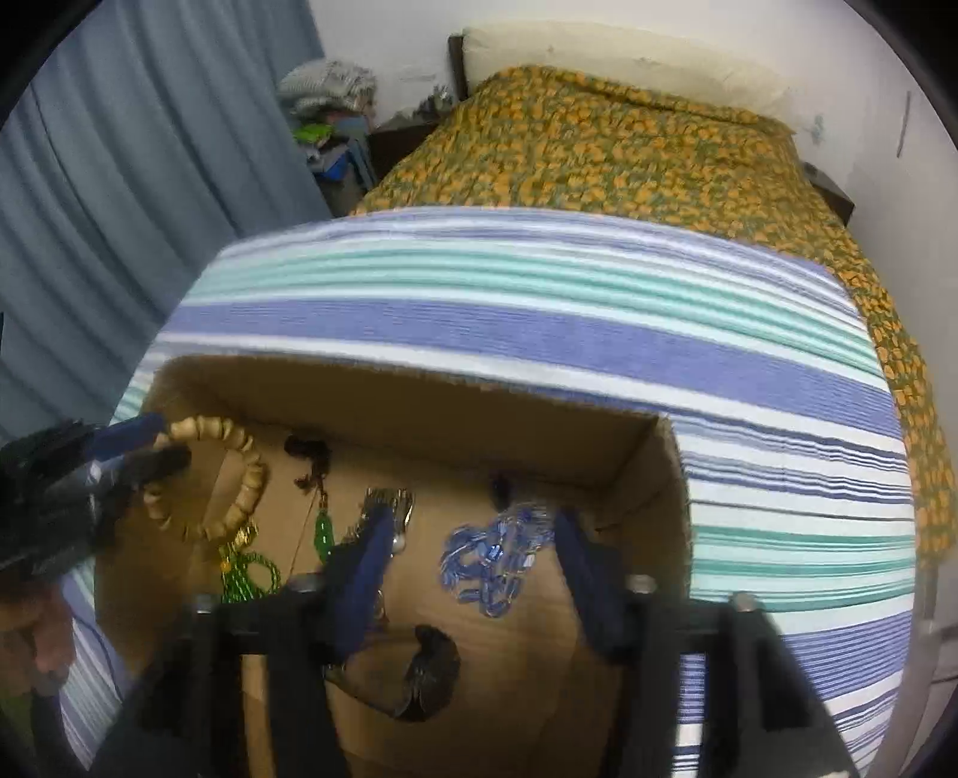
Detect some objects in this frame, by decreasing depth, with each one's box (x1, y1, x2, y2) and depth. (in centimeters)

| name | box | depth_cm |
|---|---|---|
| wooden nightstand | [368, 117, 441, 180] | 156.5 |
| green pendant | [314, 507, 335, 564] | 20.3 |
| green pendant | [221, 549, 281, 603] | 18.9 |
| blue bead necklace | [439, 503, 554, 618] | 18.1 |
| cardboard box | [96, 356, 690, 778] | 14.3 |

